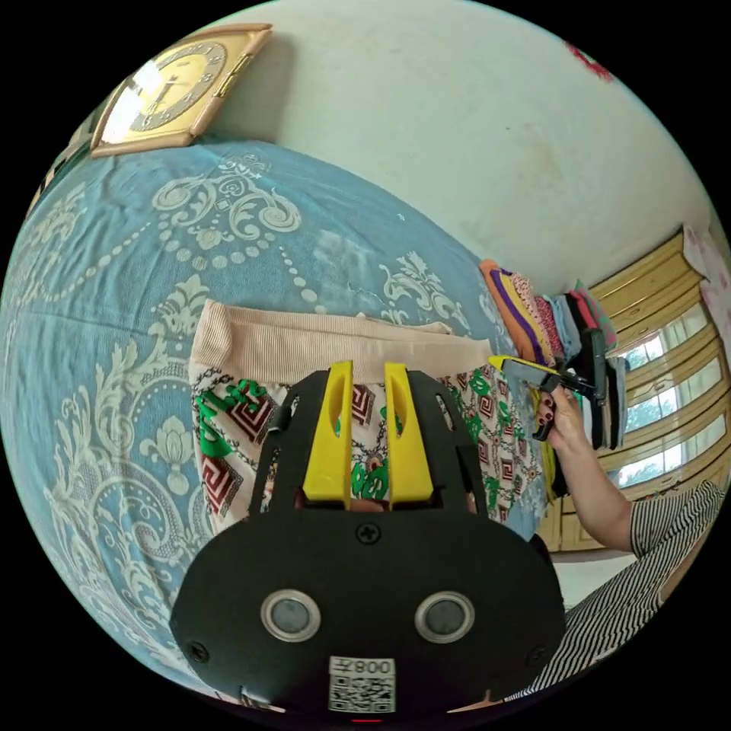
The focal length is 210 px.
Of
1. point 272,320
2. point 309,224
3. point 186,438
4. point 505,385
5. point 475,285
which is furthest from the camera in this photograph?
point 475,285

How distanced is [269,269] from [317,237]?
142mm

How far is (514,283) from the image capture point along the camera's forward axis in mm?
827

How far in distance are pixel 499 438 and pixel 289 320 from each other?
52.0cm

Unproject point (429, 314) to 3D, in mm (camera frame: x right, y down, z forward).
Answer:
(147, -139, 492)

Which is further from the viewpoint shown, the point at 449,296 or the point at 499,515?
the point at 449,296

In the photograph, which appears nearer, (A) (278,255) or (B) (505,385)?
(A) (278,255)

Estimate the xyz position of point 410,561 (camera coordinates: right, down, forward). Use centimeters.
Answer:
(1.1, 4.8, 4.1)

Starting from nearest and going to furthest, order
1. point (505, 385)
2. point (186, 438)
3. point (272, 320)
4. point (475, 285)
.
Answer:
point (186, 438) → point (272, 320) → point (505, 385) → point (475, 285)

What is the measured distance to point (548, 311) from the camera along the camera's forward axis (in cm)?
113.9

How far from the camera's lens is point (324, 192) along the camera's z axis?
435mm

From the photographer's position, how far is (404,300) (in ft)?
1.497

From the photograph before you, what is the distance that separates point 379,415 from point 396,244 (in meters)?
0.472

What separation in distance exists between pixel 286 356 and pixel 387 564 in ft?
0.811

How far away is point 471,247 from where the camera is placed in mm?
967

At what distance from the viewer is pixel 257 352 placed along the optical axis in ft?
0.768

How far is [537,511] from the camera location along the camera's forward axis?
20.91 inches

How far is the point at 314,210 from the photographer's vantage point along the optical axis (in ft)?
1.284

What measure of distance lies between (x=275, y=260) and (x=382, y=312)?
0.216m

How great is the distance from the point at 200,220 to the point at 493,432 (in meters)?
0.739

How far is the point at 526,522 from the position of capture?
0.468m

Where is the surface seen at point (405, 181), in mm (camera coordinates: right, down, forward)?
(146, -738, 625)

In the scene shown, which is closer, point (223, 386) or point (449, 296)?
point (223, 386)
